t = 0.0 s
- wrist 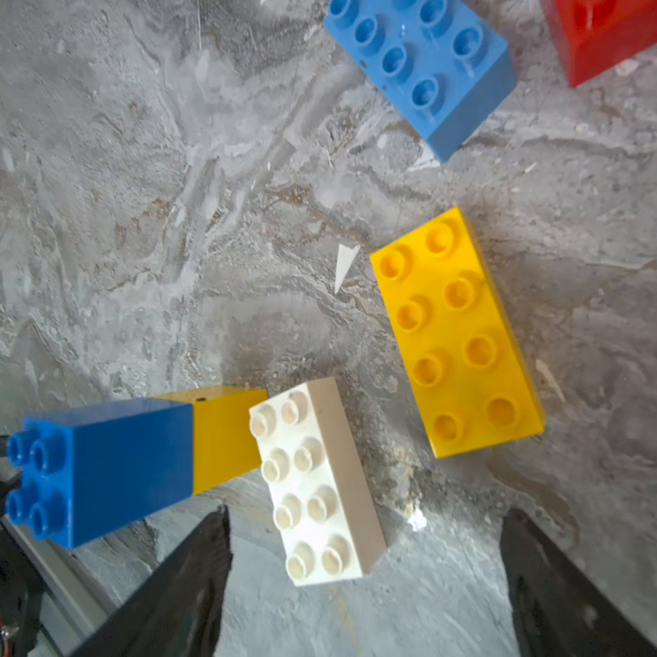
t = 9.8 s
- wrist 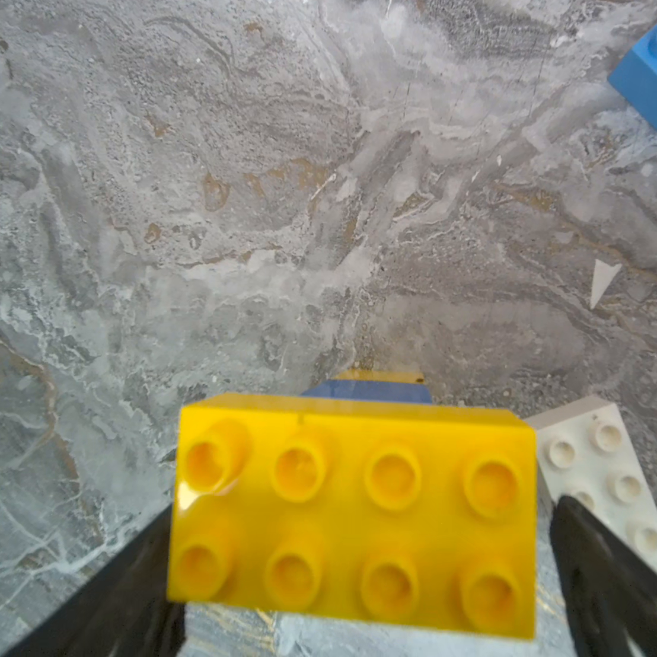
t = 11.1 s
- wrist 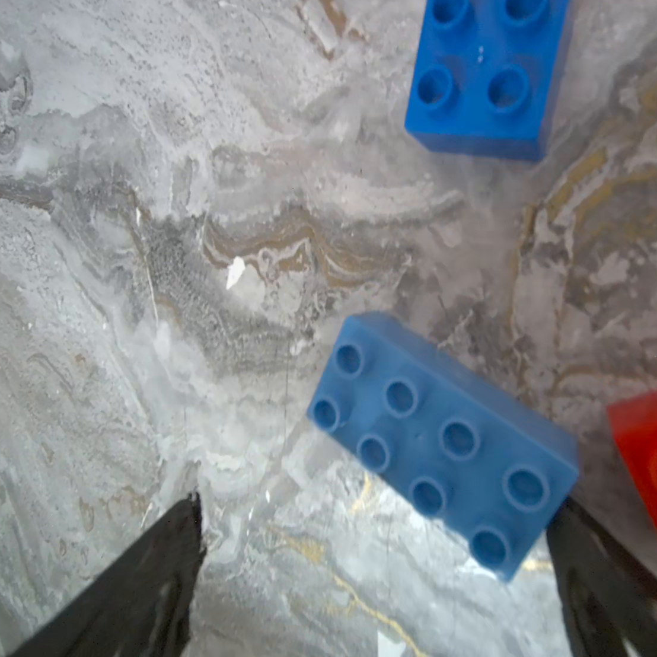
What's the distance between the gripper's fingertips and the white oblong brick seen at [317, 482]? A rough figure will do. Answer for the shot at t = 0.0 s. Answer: Approximately 4 centimeters
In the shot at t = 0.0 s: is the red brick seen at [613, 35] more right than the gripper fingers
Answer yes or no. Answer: Yes
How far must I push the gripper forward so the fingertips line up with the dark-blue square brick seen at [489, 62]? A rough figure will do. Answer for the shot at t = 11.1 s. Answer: Approximately 4 centimeters
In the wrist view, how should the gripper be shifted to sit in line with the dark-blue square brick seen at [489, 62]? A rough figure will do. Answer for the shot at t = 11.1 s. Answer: Right: 2 centimeters, then up: 9 centimeters
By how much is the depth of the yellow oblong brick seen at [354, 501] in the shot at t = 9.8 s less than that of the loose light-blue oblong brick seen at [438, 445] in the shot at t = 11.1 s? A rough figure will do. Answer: 3 centimeters
